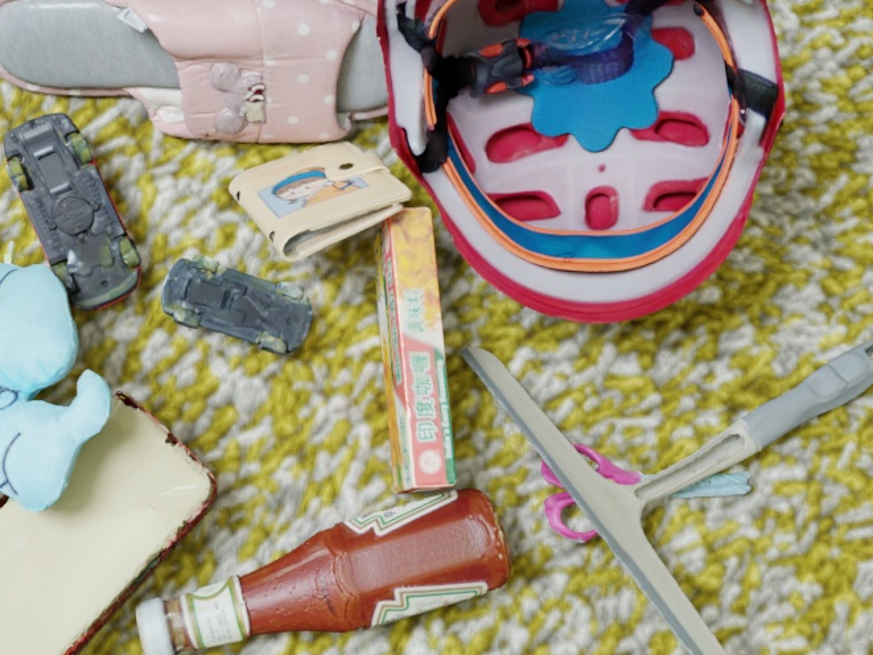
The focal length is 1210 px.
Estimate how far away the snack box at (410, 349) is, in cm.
70.3
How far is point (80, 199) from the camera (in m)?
0.70
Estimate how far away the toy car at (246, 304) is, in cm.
72.4
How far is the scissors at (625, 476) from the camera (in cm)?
72.6
